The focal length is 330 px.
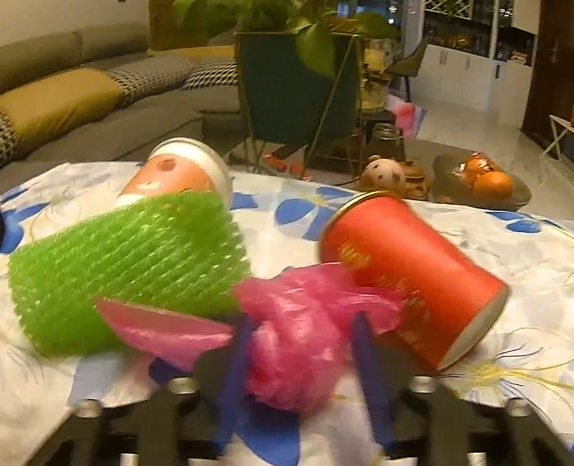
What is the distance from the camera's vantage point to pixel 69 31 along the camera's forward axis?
1.307 m

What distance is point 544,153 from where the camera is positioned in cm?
231.3

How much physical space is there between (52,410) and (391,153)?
2.272 feet

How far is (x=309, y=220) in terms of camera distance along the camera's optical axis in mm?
252

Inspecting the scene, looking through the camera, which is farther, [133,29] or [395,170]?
[133,29]

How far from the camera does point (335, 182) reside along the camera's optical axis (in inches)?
24.53

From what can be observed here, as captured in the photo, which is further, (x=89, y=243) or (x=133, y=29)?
(x=133, y=29)

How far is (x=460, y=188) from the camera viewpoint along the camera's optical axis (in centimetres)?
57.7

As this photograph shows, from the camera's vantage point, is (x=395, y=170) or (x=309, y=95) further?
(x=395, y=170)

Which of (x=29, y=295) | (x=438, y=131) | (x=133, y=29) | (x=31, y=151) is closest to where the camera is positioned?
(x=29, y=295)

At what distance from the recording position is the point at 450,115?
127.49 inches

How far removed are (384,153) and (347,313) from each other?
23.60 inches

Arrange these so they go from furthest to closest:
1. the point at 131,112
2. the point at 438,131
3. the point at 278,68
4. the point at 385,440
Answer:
the point at 438,131, the point at 131,112, the point at 278,68, the point at 385,440

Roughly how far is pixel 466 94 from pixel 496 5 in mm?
1459

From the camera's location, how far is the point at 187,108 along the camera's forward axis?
1.377 m

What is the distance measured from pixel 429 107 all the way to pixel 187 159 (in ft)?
13.166

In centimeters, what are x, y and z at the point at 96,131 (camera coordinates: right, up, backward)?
(-75.5, 40.8, -111.1)

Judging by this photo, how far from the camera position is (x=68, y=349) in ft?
0.426

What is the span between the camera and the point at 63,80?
1.179 m

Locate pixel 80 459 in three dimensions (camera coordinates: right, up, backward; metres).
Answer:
(-0.045, -0.047, -0.047)

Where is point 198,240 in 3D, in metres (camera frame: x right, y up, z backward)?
(-0.040, -0.003, -0.148)

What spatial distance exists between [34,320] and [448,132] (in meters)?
3.061

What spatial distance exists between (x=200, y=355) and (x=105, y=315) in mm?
58
